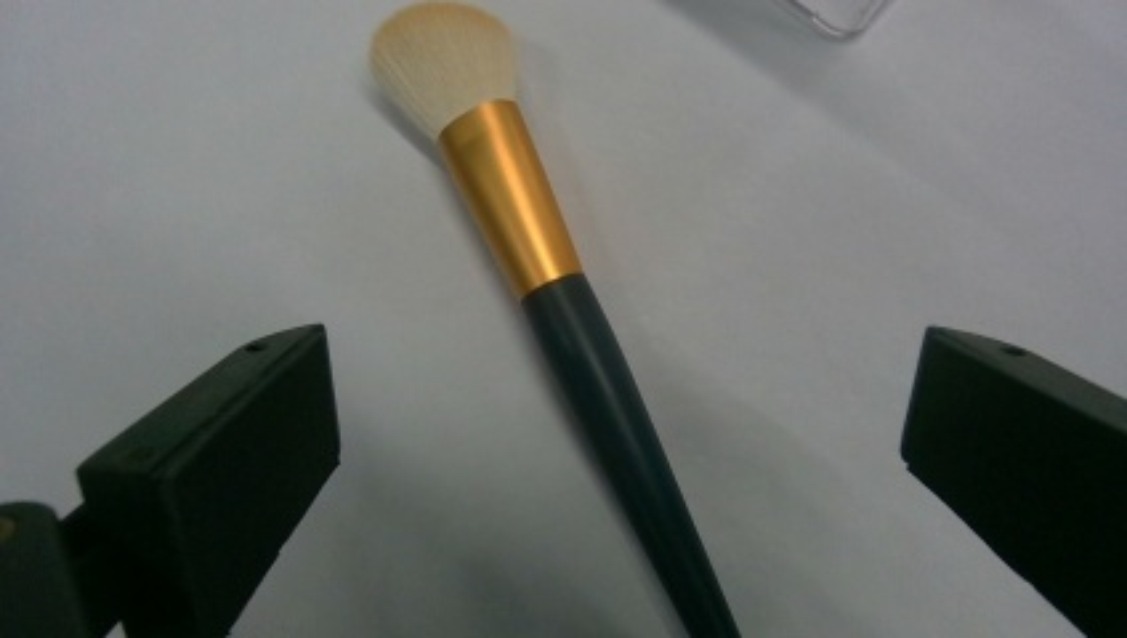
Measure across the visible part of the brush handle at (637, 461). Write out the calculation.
Physical size ~ 1.4 cm
Edges: (606, 478), (663, 449)
Size in the image = sqrt((663 - 606)**2 + (478 - 449)**2) = 64 px
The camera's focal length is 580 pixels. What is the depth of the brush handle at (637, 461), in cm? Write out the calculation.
Depth = focal length * physical size / size in the image = 580 * 1.4 / 64 = 12.7 cm
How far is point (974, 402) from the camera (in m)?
0.079
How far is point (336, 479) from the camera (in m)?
0.137
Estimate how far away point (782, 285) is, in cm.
14.6
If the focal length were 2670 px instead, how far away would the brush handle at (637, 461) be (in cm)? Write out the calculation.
Depth = focal length * physical size / size in the image = 2670 * 1.4 / 64 = 58.4 cm
